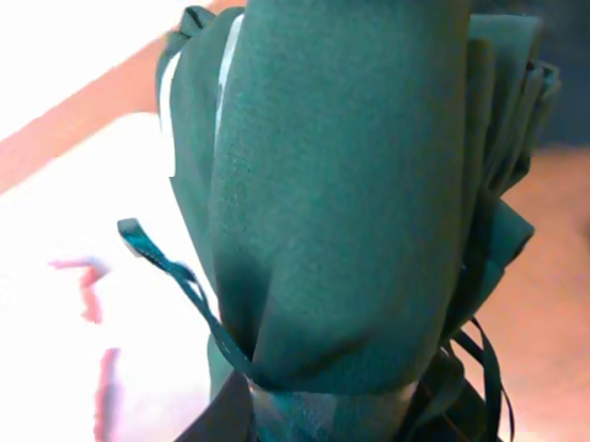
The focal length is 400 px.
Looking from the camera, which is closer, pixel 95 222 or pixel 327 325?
pixel 327 325

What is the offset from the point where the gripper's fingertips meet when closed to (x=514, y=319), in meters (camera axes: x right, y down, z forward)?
(0.149, 0.036, 0.178)

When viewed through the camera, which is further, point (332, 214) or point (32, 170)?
point (32, 170)

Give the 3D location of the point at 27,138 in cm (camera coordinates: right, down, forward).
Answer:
(-35.0, -10.9, 55.0)

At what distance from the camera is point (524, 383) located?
26.4 cm

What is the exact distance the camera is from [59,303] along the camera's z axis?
18.53 inches

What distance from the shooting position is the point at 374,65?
62mm

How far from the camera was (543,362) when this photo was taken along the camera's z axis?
26.0 cm

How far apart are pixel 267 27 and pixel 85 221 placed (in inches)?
18.74

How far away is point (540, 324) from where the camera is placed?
26.5cm

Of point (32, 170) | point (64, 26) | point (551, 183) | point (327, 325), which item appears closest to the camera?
point (327, 325)

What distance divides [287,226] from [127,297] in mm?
413

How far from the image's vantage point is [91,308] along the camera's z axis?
1.475ft

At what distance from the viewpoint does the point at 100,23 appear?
432 millimetres

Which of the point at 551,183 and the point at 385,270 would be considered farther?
the point at 551,183

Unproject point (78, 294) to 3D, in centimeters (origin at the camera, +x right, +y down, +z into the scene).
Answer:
(-24.0, 8.1, 46.1)

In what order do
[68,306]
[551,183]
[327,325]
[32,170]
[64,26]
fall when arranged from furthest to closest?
[32,170] → [68,306] → [64,26] → [551,183] → [327,325]

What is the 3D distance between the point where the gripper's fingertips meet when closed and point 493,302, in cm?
23.3

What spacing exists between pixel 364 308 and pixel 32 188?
0.58m

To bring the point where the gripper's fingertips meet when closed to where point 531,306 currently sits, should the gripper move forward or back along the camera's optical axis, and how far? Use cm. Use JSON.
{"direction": "forward", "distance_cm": 17.4}

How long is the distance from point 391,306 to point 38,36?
0.48 meters

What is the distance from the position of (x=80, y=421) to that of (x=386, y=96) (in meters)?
0.49

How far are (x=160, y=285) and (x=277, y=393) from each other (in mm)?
375

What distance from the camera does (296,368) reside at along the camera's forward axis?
0.208 feet

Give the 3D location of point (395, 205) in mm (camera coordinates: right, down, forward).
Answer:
(16, -2, 62)

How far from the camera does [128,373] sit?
1.359 ft

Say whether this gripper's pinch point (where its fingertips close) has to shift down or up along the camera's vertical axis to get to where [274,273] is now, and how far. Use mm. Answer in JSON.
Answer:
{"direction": "up", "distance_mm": 26}
